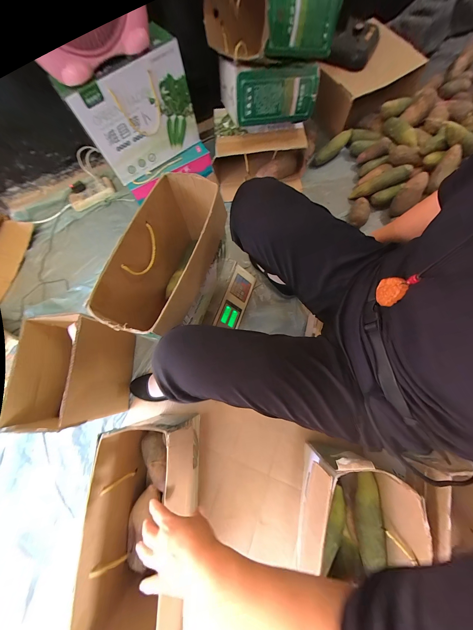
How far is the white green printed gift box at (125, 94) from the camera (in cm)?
69.0
